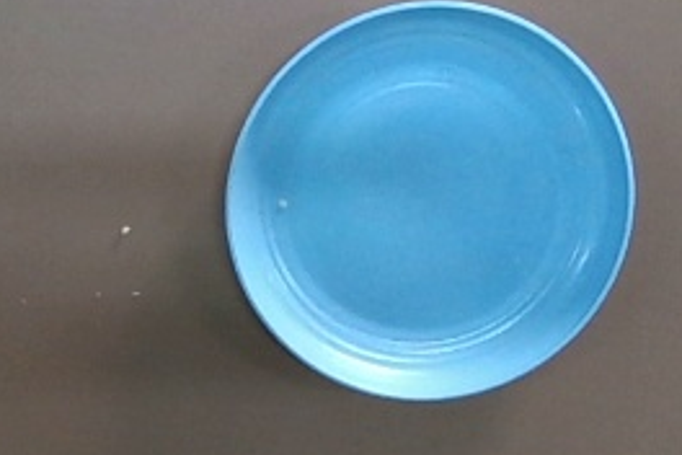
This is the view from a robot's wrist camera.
The span of the plate seen at (x=432, y=190) from edge to edge is 20 cm.
